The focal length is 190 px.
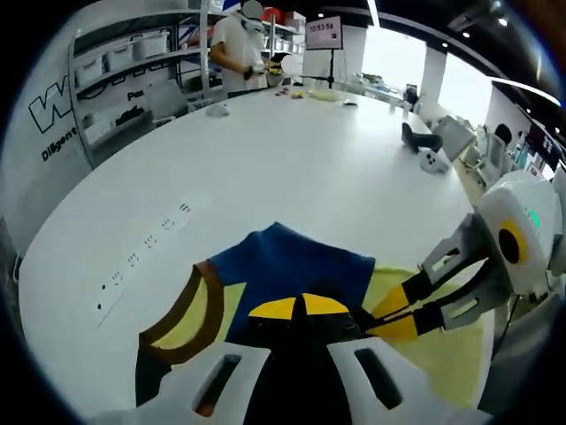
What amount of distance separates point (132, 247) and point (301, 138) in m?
0.47

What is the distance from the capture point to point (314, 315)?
78 millimetres

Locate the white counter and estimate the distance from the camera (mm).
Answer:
(292, 168), 374 mm

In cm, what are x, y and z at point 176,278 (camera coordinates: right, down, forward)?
(-13.9, 8.2, 19.6)

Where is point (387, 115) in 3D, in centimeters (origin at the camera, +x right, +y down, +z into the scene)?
(58.0, -56.1, 86.7)

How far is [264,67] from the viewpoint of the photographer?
1.00 meters

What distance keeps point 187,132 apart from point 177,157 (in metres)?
0.19

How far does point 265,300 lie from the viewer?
0.607 ft

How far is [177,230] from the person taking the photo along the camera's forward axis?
9.81 inches

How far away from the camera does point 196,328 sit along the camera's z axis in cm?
15.4

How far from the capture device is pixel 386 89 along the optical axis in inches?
97.15

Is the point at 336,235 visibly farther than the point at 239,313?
Yes

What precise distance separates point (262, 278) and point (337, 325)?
148 mm

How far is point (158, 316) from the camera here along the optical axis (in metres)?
0.16

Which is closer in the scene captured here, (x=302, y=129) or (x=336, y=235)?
(x=336, y=235)

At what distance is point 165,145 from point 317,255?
21.86 inches

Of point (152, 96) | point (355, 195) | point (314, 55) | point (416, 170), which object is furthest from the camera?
point (314, 55)

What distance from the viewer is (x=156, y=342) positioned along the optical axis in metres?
0.13
